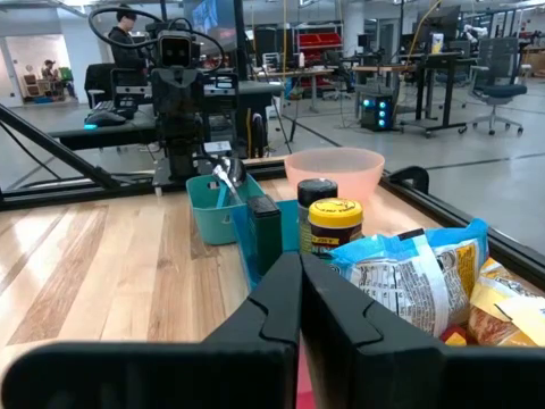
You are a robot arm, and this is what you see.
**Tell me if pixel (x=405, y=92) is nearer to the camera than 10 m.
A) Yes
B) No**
A

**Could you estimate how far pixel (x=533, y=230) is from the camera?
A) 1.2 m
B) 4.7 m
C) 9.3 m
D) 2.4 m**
D

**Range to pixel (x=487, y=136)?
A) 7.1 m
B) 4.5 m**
B

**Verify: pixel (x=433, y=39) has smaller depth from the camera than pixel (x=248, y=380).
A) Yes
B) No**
B

